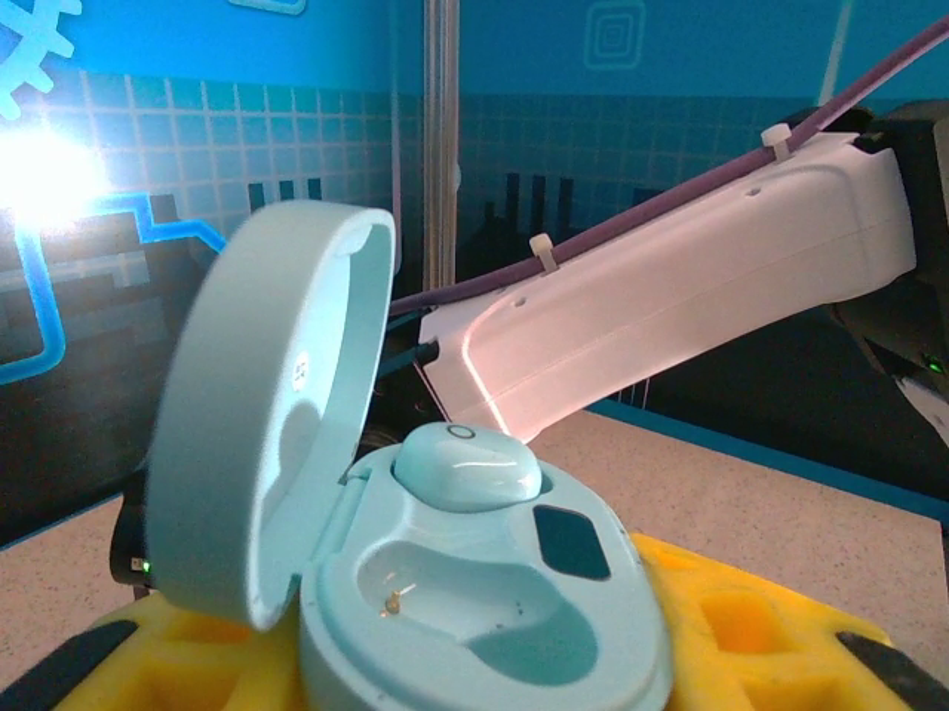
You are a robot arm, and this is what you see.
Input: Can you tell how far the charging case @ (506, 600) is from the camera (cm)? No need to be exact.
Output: 8 cm
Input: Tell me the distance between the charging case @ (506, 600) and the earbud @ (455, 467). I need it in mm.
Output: 24 mm
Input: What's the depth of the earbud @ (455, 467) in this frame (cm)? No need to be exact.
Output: 9 cm
